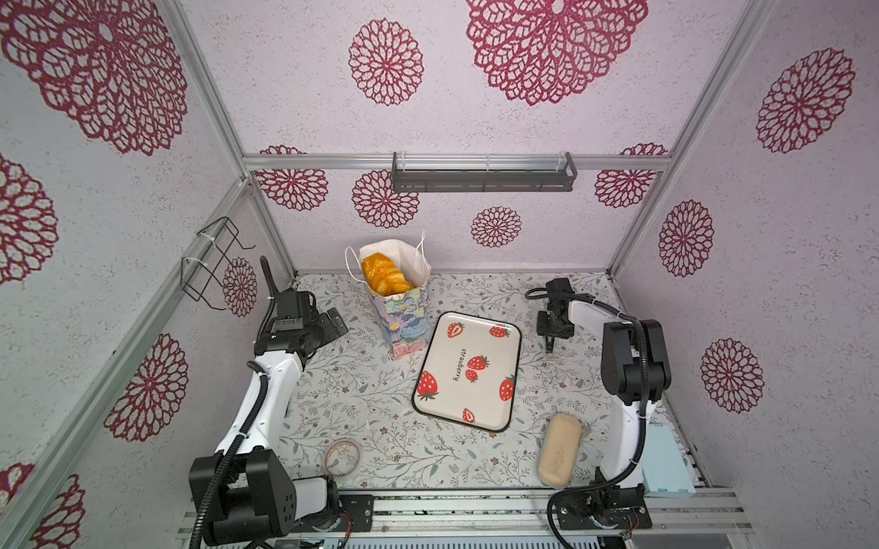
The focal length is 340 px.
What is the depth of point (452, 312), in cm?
111.0
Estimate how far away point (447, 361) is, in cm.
100.1
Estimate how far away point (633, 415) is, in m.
0.60
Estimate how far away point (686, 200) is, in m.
0.93
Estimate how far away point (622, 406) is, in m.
0.60
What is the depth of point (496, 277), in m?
1.23
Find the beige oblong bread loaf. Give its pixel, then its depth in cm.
(561, 437), 83.8 cm
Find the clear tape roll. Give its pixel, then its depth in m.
(343, 454), 0.843 m
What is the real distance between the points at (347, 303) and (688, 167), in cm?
107.9
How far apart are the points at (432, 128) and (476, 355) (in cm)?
63.9
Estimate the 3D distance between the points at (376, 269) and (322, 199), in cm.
31.6
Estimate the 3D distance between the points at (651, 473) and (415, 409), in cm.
57.1
